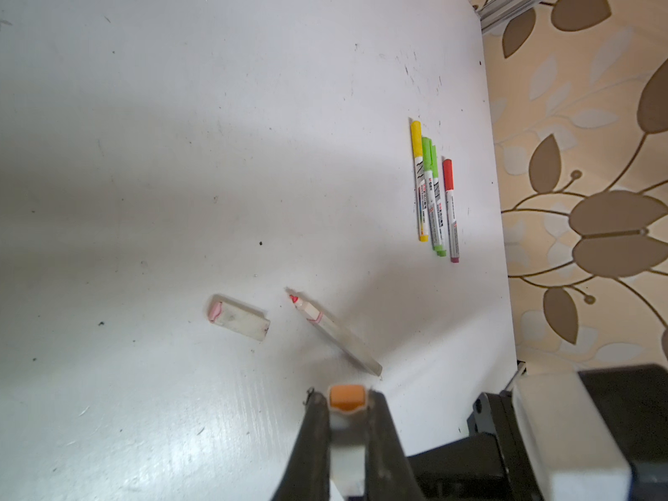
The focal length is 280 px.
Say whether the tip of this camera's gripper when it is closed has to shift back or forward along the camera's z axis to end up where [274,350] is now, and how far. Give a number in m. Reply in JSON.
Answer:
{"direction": "forward", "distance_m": 0.111}

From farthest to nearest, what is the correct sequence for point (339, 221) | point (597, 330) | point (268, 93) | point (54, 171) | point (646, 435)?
point (597, 330), point (339, 221), point (268, 93), point (54, 171), point (646, 435)

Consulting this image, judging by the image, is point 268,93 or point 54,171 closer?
point 54,171

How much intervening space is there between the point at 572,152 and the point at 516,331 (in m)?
0.374

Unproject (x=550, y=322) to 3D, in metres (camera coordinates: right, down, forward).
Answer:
(0.466, 0.146, 0.576)

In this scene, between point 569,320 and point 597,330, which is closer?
point 597,330

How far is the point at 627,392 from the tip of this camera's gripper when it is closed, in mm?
90

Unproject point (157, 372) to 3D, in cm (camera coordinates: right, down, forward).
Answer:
(-9.6, 6.2, 15.8)

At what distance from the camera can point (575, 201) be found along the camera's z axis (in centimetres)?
53.1

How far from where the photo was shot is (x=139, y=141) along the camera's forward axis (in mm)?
161

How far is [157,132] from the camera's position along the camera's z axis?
16.7 cm

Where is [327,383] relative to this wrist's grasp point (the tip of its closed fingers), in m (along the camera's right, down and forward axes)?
(-0.009, 0.054, 0.141)

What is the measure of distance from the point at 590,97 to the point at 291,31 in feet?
1.952

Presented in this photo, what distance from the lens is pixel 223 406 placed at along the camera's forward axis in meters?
0.180

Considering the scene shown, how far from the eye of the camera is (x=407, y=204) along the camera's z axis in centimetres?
33.7

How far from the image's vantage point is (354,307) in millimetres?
263

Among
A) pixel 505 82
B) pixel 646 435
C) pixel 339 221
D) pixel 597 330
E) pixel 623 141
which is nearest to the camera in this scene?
pixel 646 435

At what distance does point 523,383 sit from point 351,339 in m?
0.162

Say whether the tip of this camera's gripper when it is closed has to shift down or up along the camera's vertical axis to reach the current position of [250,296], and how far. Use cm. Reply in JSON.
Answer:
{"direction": "up", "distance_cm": 2.1}

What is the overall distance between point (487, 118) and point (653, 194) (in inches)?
11.98

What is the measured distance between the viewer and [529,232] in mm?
594

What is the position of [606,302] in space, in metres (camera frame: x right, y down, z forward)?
(0.521, 0.093, 0.506)

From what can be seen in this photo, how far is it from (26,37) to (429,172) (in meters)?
0.347

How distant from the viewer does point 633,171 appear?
0.467m

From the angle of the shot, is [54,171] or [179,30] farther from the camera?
[179,30]

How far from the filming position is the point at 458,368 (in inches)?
15.51

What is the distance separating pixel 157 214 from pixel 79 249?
37 mm
